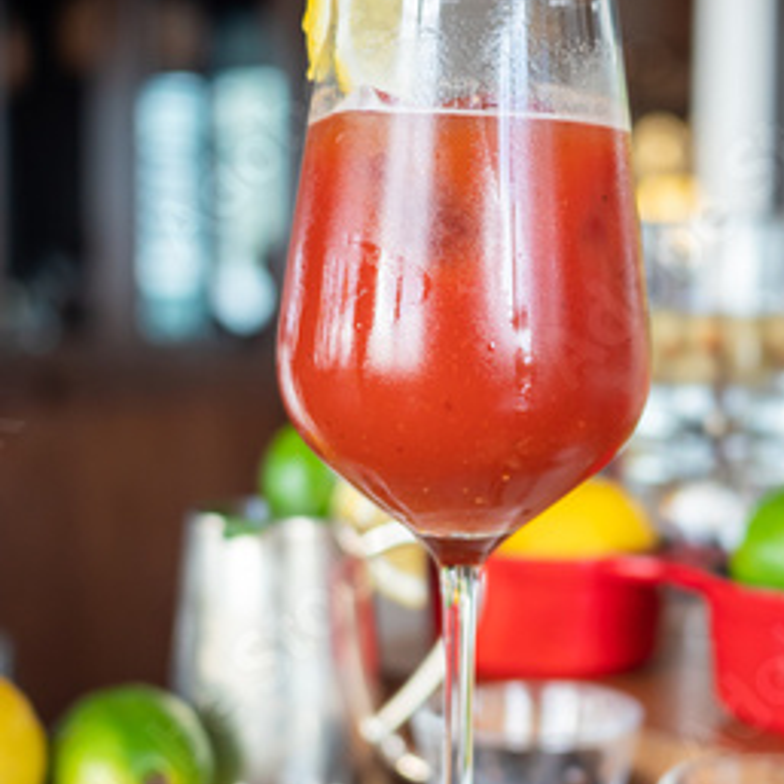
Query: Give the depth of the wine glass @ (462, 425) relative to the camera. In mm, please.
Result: From the viewpoint of this photo, the wine glass @ (462, 425) is 512 mm away.
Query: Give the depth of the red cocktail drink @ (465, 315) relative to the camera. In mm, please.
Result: From the viewpoint of this photo, the red cocktail drink @ (465, 315) is 507 mm away.
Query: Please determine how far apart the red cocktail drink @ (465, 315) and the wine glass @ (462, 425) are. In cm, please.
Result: The distance of the red cocktail drink @ (465, 315) from the wine glass @ (462, 425) is about 2.2 cm.
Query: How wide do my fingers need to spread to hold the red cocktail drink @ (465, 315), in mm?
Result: The estimated width of the red cocktail drink @ (465, 315) is 71 mm.
